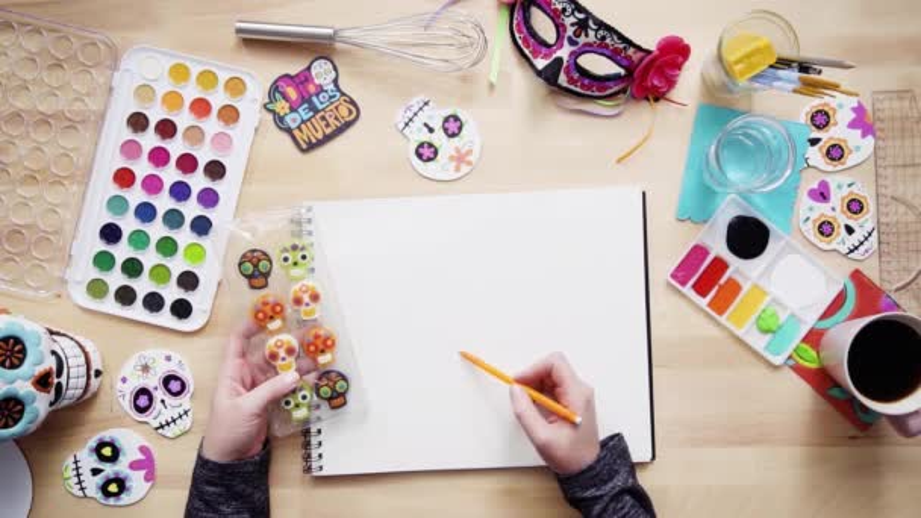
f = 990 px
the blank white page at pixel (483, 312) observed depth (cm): 93
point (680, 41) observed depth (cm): 90
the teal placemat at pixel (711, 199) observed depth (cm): 93
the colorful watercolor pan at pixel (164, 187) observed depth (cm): 94
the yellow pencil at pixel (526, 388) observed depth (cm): 89
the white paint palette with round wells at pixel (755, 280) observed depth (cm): 93
